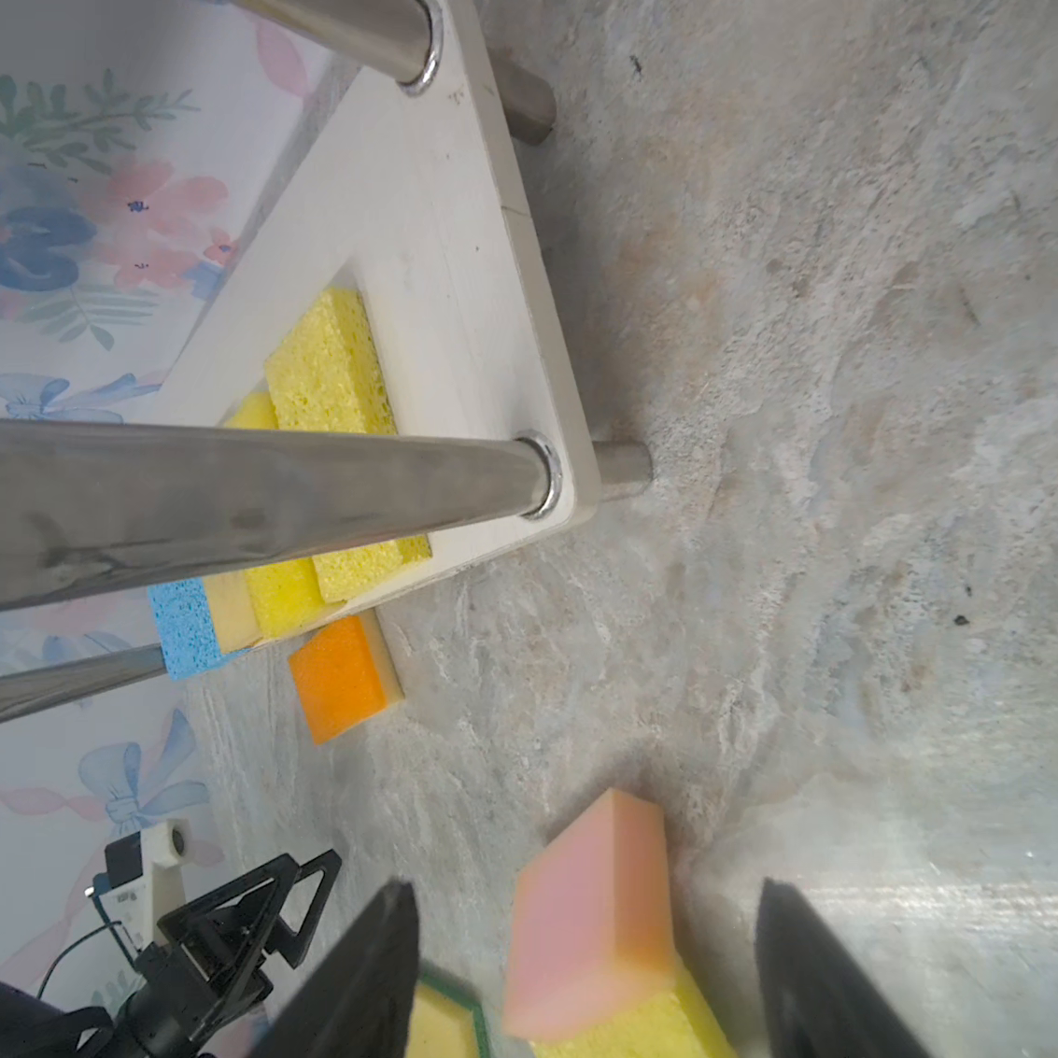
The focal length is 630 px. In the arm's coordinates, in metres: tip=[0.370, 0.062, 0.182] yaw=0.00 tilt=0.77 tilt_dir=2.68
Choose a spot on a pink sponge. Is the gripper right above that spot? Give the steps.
Pink sponge: at (592, 951)
Where the gripper would land: (891, 652)
Error right in the image ≈ -0.089 m
Error up in the image ≈ -0.120 m
Image right, in the arm's axes = (cos(yaw), sin(yaw)) = (cos(0.00), sin(0.00)) = (1.000, 0.000)
Image up, in the arm's axes = (-sin(yaw), cos(yaw)) = (0.000, 1.000)
Move = error right × image right + error up × image up = -0.089 × (1.000, 0.000) + (-0.120) × (0.000, 1.000) = (-0.089, -0.120) m
Target = tip + move = (0.370, 0.062) + (-0.089, -0.120) = (0.281, -0.058) m
Length of the move = √((-0.089)² + (-0.120)²) = 0.149 m
Lined up (within 0.02 m)? 0.149 ≥ 0.02, so no
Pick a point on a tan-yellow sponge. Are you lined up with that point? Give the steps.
Tan-yellow sponge: at (325, 379)
Where the gripper would land: (891, 652)
Error right in the image ≈ -0.223 m
Error up in the image ≈ 0.098 m
Image right, in the arm's axes = (cos(yaw), sin(yaw)) = (cos(0.00), sin(0.00)) = (1.000, 0.000)
Image up, in the arm's axes = (-sin(yaw), cos(yaw)) = (0.000, 1.000)
Move = error right × image right + error up × image up = -0.223 × (1.000, 0.000) + 0.098 × (0.000, 1.000) = (-0.223, 0.098) m
Target = tip + move = (0.370, 0.062) + (-0.223, 0.098) = (0.147, 0.160) m
Length of the move = √((-0.223)² + 0.098²) = 0.244 m
Lined up (within 0.02 m)? 0.244 ≥ 0.02, so no
